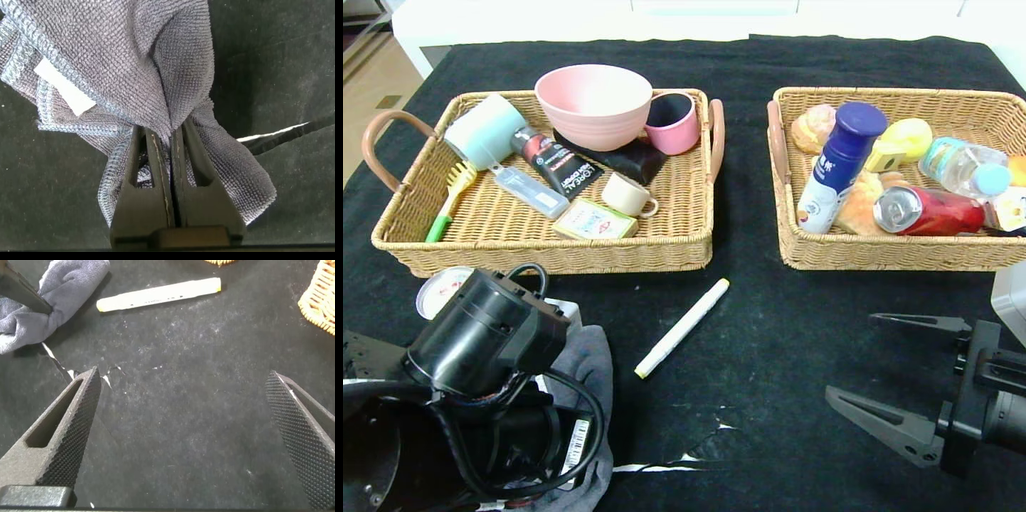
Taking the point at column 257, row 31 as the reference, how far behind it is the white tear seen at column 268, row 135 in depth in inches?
~1.3 inches
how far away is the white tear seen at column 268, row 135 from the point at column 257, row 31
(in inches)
~2.6 inches
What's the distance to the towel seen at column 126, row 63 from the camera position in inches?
~3.4 inches
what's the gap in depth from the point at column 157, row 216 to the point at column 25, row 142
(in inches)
~2.1 inches
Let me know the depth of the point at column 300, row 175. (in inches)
~7.0 inches
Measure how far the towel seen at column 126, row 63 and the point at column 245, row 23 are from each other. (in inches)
~2.7 inches
